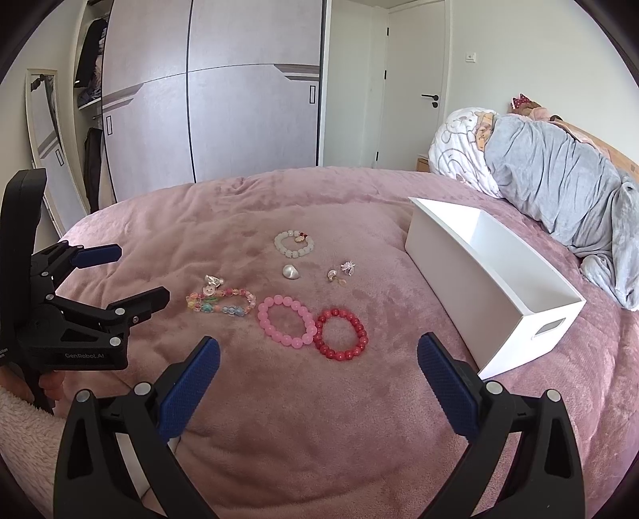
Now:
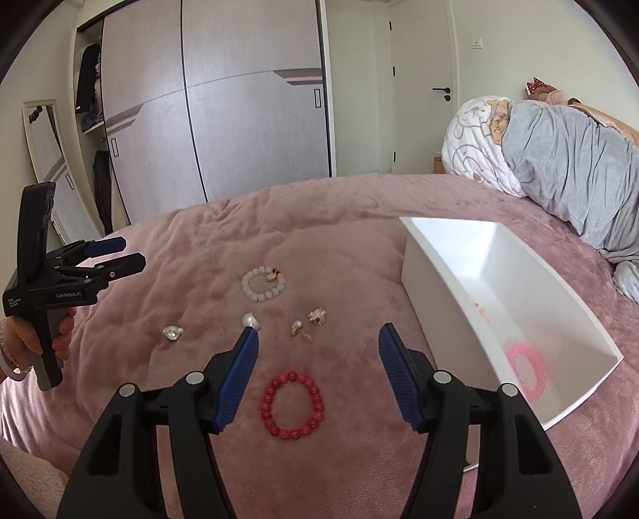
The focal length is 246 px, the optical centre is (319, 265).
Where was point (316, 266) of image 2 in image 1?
[337, 233]
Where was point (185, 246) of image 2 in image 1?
[208, 213]
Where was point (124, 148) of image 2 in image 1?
[119, 127]
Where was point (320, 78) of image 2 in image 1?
[317, 75]
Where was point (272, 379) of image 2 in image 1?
[319, 315]
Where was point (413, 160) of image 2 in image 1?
[395, 161]
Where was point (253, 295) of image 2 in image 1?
[287, 252]
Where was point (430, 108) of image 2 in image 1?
[417, 113]
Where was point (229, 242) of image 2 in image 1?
[254, 211]
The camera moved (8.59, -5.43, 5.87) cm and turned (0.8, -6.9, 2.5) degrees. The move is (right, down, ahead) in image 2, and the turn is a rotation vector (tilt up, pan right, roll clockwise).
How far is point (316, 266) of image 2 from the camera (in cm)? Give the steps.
Match in image 1: (337, 233)
Lens distortion: small
Corrected for the turn = (337, 233) rotated by (-0.8, 6.9, -2.5) degrees = (366, 235)
Shift in x = 366 − 316 = 50 px
Pixels from centre = 366 − 319 = 47 px
Depth = (focal length × move right − pixels from centre × move ahead) / shift = (246 × 8.59 − 47 × 5.87) / 50 = (2113.14 − 275.89) / 50 = 1837.25 / 50 = 36.7 cm
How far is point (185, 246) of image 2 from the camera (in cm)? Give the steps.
Match in image 1: (208, 213)
Lens distortion: too large to triangulate
Depth by eye ≈ 42.7 cm
